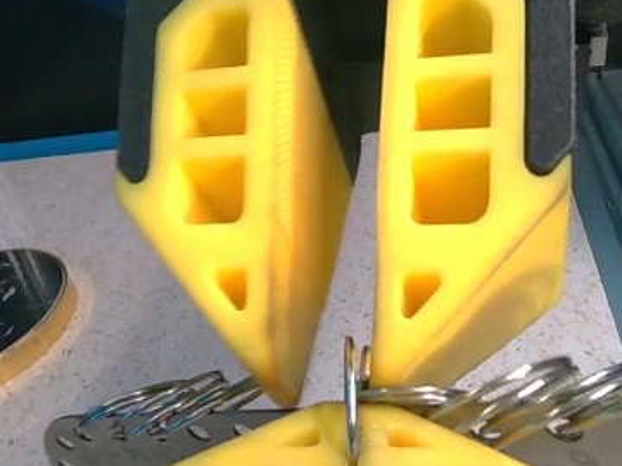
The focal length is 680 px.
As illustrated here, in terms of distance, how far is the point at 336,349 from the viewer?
420mm

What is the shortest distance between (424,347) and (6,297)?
0.485 m

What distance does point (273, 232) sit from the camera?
9.6cm

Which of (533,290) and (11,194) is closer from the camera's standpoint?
(533,290)

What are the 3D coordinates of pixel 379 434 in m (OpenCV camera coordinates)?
(0.008, 0.024, 0.082)

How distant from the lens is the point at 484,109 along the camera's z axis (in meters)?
0.093

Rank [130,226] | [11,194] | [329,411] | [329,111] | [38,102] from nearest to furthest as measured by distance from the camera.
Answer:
[329,411]
[329,111]
[130,226]
[11,194]
[38,102]

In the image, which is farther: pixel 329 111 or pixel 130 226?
pixel 130 226

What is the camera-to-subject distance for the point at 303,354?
10.4cm

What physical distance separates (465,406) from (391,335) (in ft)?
0.056

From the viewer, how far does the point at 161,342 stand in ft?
1.515

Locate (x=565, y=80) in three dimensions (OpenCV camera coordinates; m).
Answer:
(0.034, -0.020, 0.086)

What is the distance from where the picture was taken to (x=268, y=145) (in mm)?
97

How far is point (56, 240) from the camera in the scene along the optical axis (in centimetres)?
60.5

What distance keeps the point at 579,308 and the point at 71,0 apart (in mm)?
614

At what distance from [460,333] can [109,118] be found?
2.572 ft

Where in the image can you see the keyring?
(353, 409)

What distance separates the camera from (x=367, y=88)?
148 millimetres
